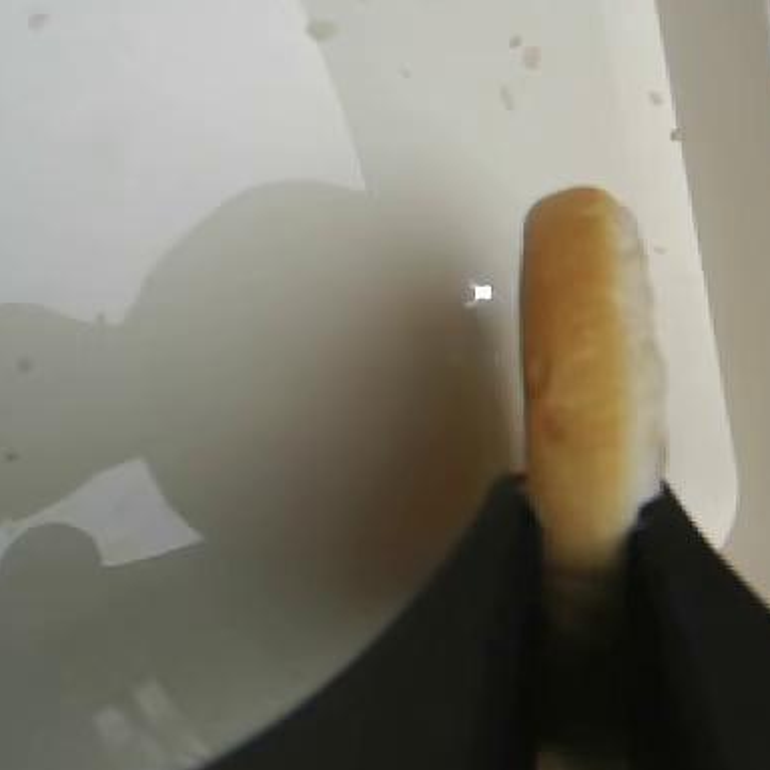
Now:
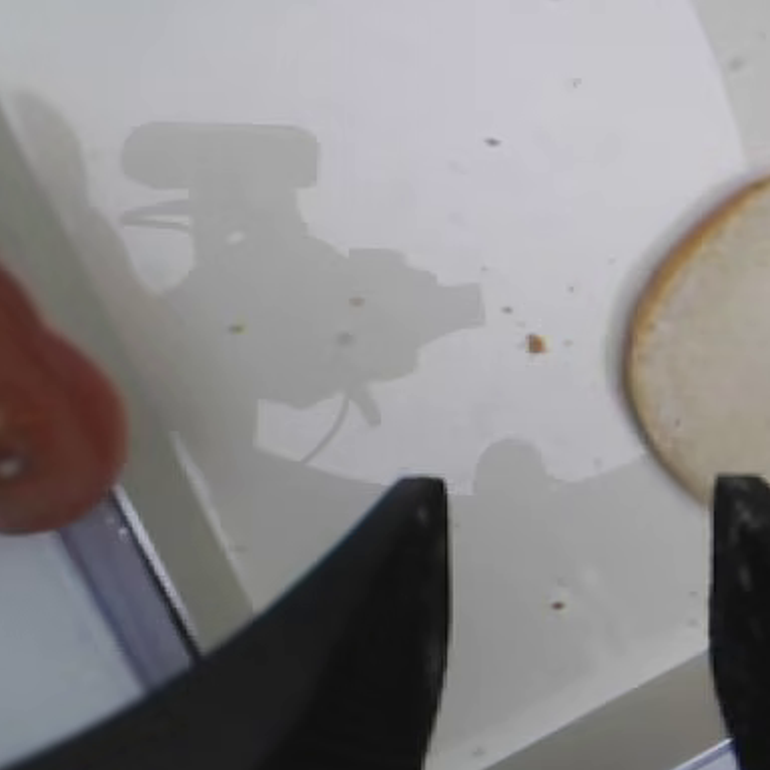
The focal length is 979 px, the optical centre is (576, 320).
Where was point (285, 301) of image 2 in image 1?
out of view
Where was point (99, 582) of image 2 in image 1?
out of view
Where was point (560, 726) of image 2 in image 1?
out of view
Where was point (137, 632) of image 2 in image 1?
out of view
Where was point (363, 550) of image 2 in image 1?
on the gripper
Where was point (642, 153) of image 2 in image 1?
[164, 148]
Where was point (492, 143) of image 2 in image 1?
out of view
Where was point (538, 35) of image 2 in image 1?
out of view
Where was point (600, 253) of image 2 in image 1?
[86, 305]
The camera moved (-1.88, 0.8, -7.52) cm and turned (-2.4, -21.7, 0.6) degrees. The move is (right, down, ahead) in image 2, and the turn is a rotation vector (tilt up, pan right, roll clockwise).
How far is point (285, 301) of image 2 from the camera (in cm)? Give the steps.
In image 1: out of view, so can't triangulate
Depth ≈ 21.4 cm
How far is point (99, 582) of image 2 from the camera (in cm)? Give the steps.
In image 1: out of view, so can't triangulate
Depth ≈ 21.3 cm
